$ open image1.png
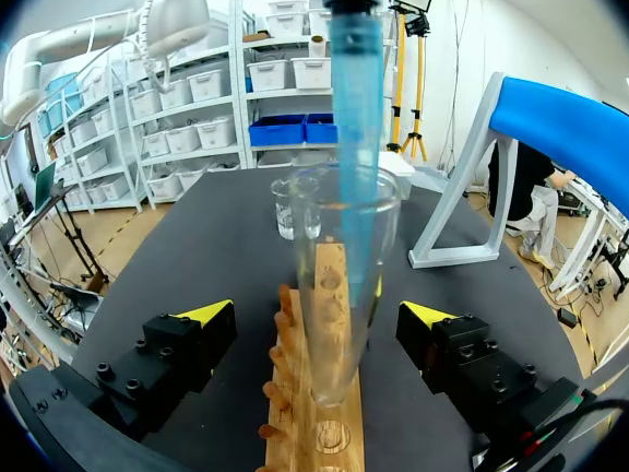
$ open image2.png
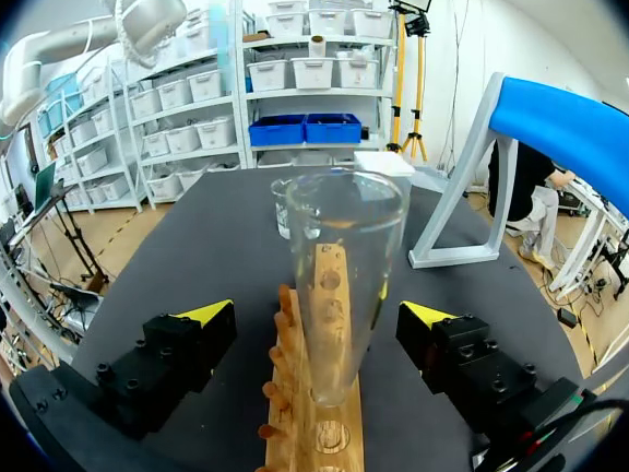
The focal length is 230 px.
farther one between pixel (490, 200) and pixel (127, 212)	pixel (127, 212)
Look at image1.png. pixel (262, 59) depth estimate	1.6 m
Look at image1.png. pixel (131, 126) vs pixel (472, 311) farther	pixel (131, 126)
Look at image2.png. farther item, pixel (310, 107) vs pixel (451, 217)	pixel (310, 107)
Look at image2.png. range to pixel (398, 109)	1.4 m
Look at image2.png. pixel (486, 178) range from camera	2.2 m
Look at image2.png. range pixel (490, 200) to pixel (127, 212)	3.5 m
